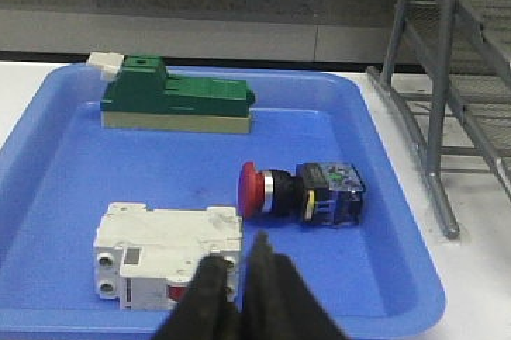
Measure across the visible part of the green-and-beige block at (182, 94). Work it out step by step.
Real size ≈ 11.9 cm
Edges: (106, 91), (255, 98)
Size in the image = √((255 − 106)² + (98 − 91)²) = 149 px
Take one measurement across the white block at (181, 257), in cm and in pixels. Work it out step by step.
Real size ≈ 7.4 cm
Edges: (94, 255), (238, 259)
Size in the image = √((238 − 94)² + (259 − 255)²) = 144 px
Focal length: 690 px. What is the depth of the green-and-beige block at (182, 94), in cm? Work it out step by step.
Distance = focal length × real size / size in the image = 690 × 11.9 / 149 = 55.1 cm
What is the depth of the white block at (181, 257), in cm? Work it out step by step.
Distance = focal length × real size / size in the image = 690 × 7.4 / 144 = 35.5 cm
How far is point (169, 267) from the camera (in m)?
0.346
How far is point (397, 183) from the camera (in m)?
0.443
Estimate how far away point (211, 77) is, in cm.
57.3
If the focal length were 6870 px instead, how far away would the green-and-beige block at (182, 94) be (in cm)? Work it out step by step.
Distance = focal length × real size / size in the image = 6870 × 11.9 / 149 = 548.7 cm
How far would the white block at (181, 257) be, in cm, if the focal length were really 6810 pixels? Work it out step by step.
Distance = focal length × real size / size in the image = 6810 × 7.4 / 144 = 350.0 cm
